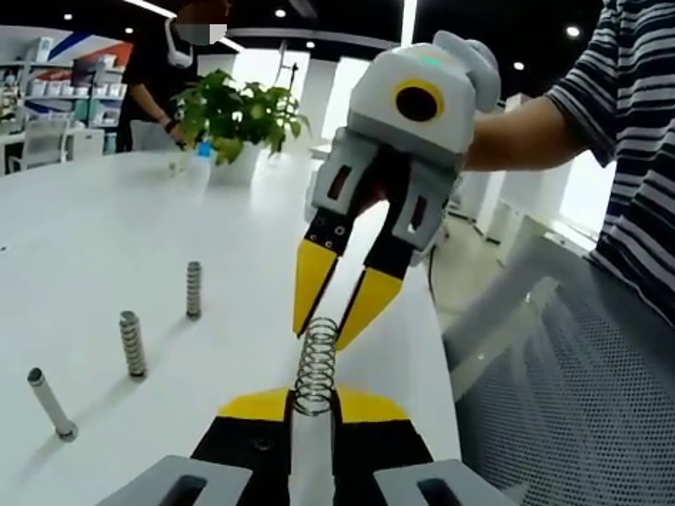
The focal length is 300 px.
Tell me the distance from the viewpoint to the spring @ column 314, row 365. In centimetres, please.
12.9 cm
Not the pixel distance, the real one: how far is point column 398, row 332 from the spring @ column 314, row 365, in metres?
0.213 m
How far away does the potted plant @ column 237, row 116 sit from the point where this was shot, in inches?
28.6 in
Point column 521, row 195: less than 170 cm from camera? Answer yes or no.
no
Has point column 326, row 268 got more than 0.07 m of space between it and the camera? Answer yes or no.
yes
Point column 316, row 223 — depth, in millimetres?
162 mm
